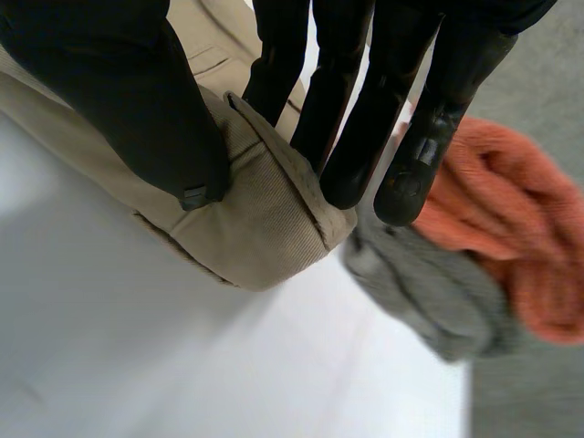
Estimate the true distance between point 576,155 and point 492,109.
14.8 centimetres
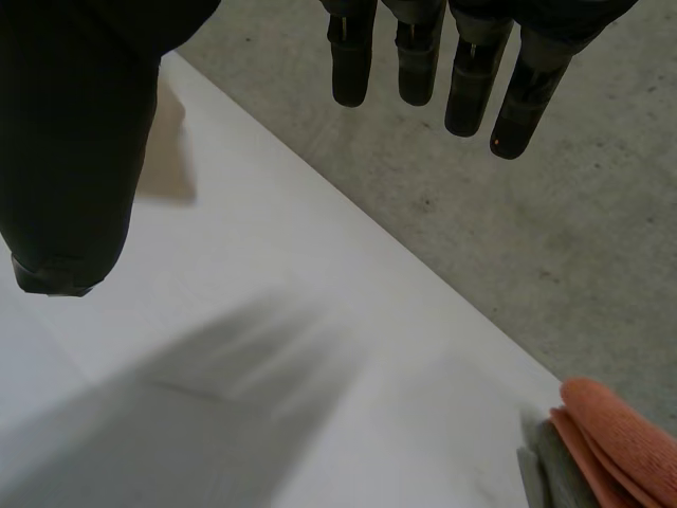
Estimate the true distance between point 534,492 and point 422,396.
10.9 centimetres
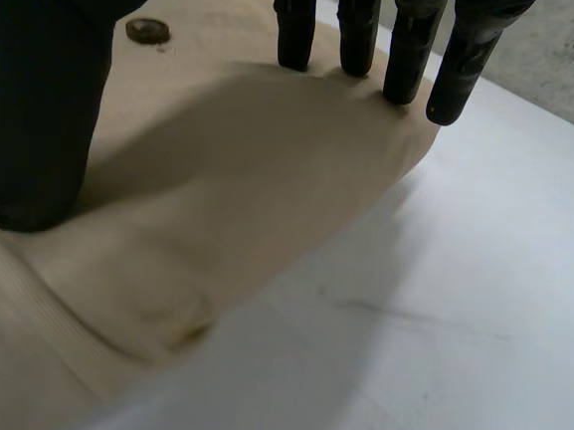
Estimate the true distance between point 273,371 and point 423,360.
5.9 centimetres
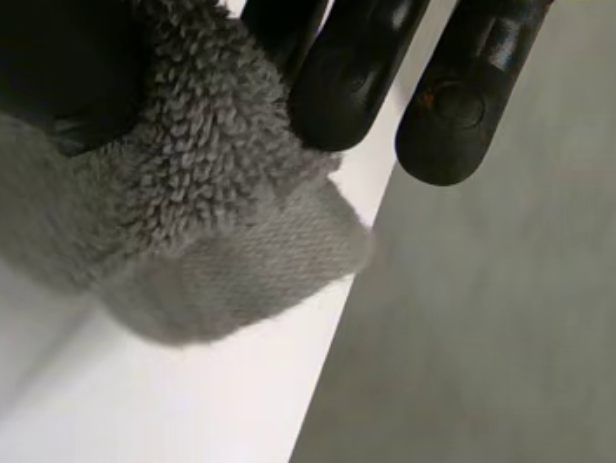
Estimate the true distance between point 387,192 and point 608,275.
22.8 centimetres
